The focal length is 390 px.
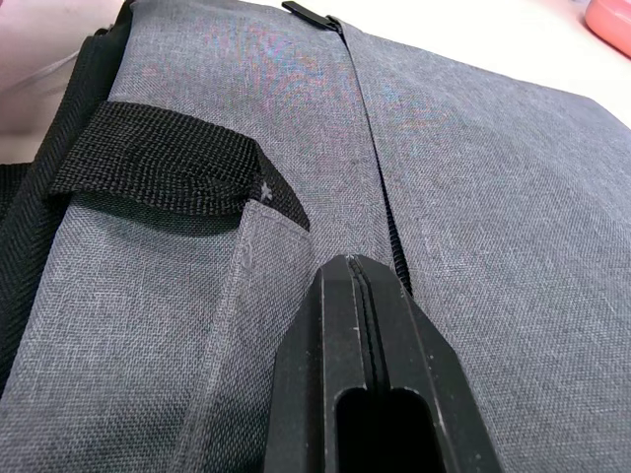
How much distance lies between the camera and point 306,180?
118 millimetres

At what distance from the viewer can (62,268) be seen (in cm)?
8.1

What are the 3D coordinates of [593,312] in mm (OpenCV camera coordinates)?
(75, 20, 101)

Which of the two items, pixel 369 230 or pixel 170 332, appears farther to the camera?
pixel 369 230

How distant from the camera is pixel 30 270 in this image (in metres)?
0.081

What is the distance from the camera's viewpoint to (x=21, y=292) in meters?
0.077

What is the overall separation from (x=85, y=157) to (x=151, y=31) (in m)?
0.079

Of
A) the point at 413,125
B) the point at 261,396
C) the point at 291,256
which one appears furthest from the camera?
the point at 413,125

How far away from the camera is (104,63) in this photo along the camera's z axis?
132 mm

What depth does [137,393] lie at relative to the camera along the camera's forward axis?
70mm

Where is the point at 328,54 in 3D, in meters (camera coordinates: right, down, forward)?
(0.007, -0.080, 0.169)

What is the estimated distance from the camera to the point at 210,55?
14.4cm

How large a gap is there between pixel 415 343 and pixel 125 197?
73 mm

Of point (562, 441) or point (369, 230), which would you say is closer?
point (562, 441)

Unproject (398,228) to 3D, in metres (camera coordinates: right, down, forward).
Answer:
(0.025, -0.002, 0.111)

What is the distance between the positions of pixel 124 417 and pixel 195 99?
0.100 metres

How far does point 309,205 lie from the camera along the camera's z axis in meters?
0.113

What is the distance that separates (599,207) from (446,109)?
0.217ft

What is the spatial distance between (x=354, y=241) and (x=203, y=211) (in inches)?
1.61

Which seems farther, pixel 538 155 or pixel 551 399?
pixel 538 155

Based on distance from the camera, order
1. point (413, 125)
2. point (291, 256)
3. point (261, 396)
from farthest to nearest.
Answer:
point (413, 125), point (291, 256), point (261, 396)

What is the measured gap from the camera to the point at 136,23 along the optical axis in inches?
5.91

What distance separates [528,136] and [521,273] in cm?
8.7
